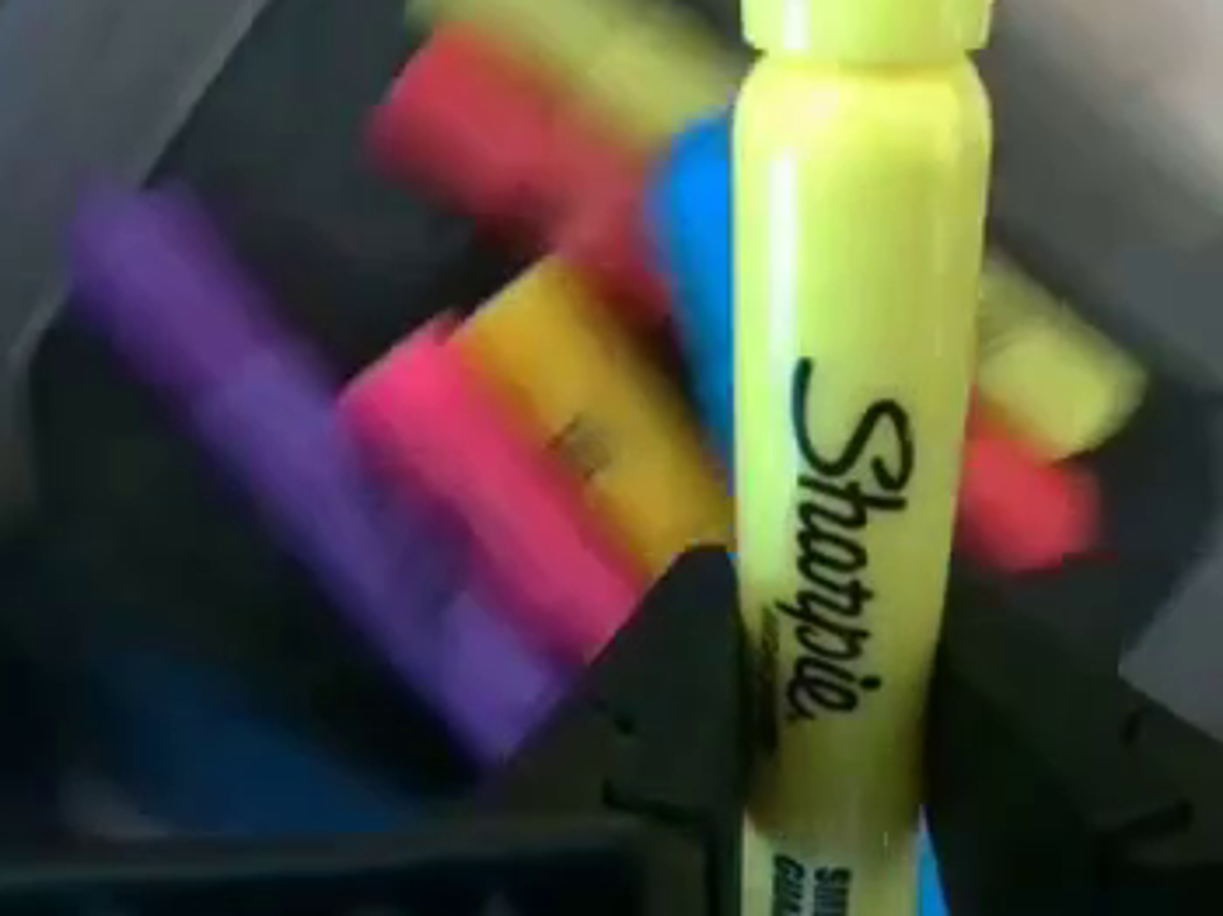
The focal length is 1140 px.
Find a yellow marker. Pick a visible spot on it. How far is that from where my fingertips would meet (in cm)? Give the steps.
Where the fingertips would meet: pixel (841, 606), depth ≈ 11.0 cm
Yellow marker: pixel (543, 340), depth ≈ 15.2 cm
Ahead = object depth - fingertip depth = 15.2 - 11.0 = 4.2 cm
Right of the fingertips ≈ -3.6 cm
Down from the fingertips ≈ -2.8 cm
Total distance = √(ahead² + right² + down²) = √(4.2² + (-3.6)² + (-2.8)²) = 6.2 cm
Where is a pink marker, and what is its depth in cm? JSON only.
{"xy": [421, 410], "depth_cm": 14.9}
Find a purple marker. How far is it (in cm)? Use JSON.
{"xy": [162, 291], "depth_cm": 16.3}
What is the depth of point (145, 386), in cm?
16.5
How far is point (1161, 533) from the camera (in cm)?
19.8
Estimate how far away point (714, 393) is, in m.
0.152
